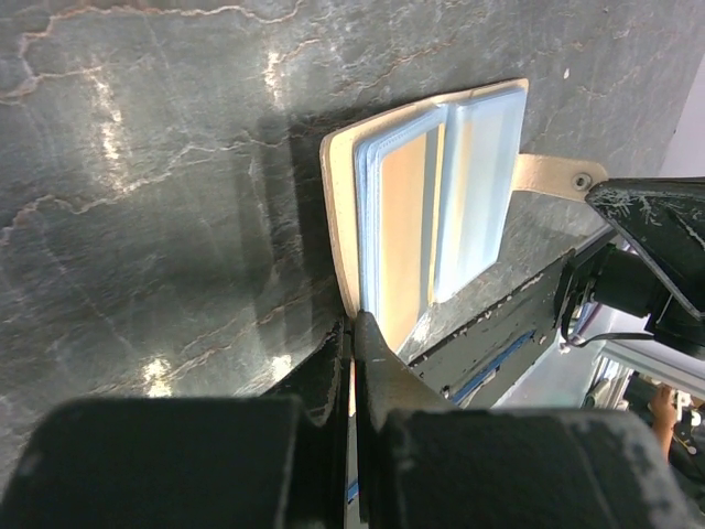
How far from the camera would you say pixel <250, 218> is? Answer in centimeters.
Around 12.9 cm.
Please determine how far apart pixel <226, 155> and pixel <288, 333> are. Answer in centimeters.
Best guess: 7.0 cm.
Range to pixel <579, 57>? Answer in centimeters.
About 26.7 cm from the camera.
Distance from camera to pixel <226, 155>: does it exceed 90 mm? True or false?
true
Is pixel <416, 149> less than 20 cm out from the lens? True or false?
true
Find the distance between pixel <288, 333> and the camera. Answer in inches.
It's 6.3 in away.
